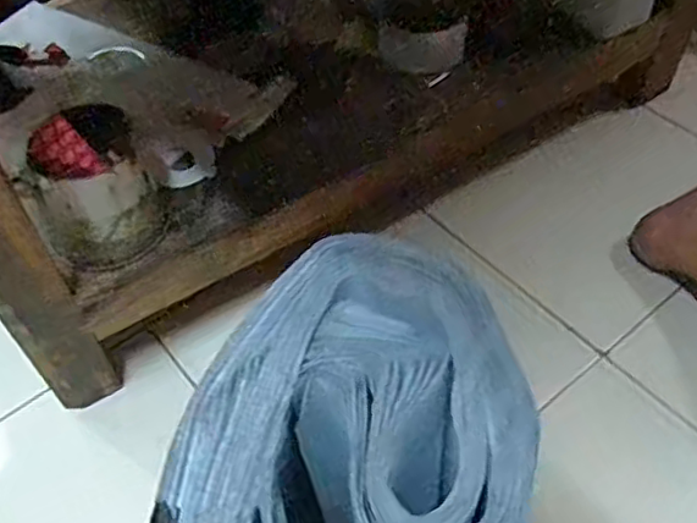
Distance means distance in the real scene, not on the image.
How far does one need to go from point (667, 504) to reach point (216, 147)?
0.469 m

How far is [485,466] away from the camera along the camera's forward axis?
10.58 inches

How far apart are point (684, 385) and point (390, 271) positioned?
44.6 cm

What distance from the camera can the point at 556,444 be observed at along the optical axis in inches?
24.35

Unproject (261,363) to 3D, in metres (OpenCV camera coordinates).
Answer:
(-0.035, 0.041, 0.296)

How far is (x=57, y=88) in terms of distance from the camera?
2.297 ft

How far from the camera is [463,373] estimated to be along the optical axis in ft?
0.952

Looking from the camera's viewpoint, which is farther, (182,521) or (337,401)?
(337,401)

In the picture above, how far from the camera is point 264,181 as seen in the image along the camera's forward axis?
670 mm

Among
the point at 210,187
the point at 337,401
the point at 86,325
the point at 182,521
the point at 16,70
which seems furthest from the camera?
the point at 16,70

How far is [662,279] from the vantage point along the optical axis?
715mm

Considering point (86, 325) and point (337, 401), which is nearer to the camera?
point (337, 401)

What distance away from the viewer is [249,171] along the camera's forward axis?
66.0cm

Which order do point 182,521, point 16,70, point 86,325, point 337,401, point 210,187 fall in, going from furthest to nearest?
point 16,70 → point 210,187 → point 86,325 → point 337,401 → point 182,521

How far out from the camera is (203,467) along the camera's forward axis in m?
0.270

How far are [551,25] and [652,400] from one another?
0.377 m

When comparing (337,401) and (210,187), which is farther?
(210,187)

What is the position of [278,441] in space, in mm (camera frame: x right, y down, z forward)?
(-26, 67, 276)

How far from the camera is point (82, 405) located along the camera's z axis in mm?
656

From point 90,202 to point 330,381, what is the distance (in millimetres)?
320

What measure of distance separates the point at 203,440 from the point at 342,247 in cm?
10.4

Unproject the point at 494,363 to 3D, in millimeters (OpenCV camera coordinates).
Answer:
(56, 39, 290)
